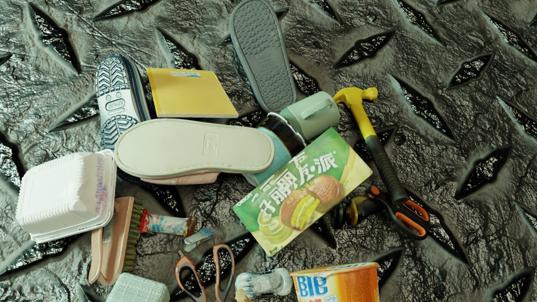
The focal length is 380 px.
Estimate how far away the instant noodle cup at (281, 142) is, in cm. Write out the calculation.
Opposite edges: (243, 175), (293, 126)
True span ≈ 13.6 cm
Apparent span = √((293 − 243)² + (175 − 126)²) = 70 px
Distance = focal length × true span ÷ apparent span = 380 × 13.6 ÷ 70 = 73.8 cm
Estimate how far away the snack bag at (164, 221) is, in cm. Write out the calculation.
Opposite edges: (140, 220), (194, 229)
True span ≈ 10.0 cm
Apparent span = √((194 − 140)² + (229 − 220)²) = 55 px
Distance = focal length × true span ÷ apparent span = 380 × 10.0 ÷ 55 = 69.1 cm
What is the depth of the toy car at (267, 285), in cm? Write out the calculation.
Opposite edges: (235, 287), (292, 280)
True span ≈ 10.2 cm
Apparent span = √((292 − 235)² + (287 − 280)²) = 57 px
Distance = focal length × true span ÷ apparent span = 380 × 10.2 ÷ 57 = 68.0 cm
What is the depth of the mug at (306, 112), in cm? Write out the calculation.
Opposite edges: (291, 125), (336, 103)
True span ≈ 10.2 cm
Apparent span = √((336 − 291)² + (125 − 103)²) = 50 px
Distance = focal length × true span ÷ apparent span = 380 × 10.2 ÷ 50 = 77.5 cm
